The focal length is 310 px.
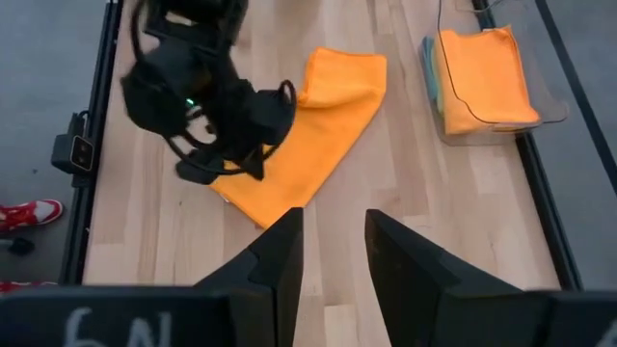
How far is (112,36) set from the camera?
1.806 feet

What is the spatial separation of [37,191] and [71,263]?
1.131m

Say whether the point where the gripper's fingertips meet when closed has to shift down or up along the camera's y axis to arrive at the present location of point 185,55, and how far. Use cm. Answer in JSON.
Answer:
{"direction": "up", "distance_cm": 12.7}

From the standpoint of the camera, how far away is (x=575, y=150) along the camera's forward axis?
1541mm

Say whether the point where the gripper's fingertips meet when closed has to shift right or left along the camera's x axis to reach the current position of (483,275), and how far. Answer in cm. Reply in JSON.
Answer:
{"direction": "right", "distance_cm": 2.6}

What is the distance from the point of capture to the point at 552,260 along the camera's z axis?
511 mm

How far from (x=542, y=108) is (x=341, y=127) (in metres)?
0.345

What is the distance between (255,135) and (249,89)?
0.056 metres

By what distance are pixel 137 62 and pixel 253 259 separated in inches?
9.99

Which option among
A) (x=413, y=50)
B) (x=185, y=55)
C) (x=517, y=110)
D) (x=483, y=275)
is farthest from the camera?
(x=413, y=50)

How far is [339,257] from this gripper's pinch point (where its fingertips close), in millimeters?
384

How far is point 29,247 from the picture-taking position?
3.715 ft

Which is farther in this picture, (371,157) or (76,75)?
(76,75)

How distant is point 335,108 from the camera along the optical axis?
0.544 m

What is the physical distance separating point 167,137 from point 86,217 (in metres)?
0.260

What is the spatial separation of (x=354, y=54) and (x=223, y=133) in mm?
330

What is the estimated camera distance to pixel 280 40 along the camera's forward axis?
59.2 cm

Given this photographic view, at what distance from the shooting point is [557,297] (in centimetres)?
3.7

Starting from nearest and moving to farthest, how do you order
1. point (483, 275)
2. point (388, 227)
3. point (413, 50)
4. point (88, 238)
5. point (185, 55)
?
1. point (483, 275)
2. point (388, 227)
3. point (185, 55)
4. point (88, 238)
5. point (413, 50)

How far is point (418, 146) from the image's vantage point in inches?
21.73

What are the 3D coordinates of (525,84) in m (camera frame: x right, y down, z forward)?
(0.385, -0.159, 0.552)

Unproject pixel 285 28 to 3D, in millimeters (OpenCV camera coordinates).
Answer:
(-43, -280, 603)

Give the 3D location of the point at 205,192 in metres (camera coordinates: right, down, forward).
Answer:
(-0.157, 0.028, 0.484)

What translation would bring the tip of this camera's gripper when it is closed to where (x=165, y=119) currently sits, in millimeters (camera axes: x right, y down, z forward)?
(-141, -69, 178)

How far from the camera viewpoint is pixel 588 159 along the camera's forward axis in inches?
60.13

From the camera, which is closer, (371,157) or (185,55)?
(185,55)

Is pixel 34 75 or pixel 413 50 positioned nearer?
pixel 413 50
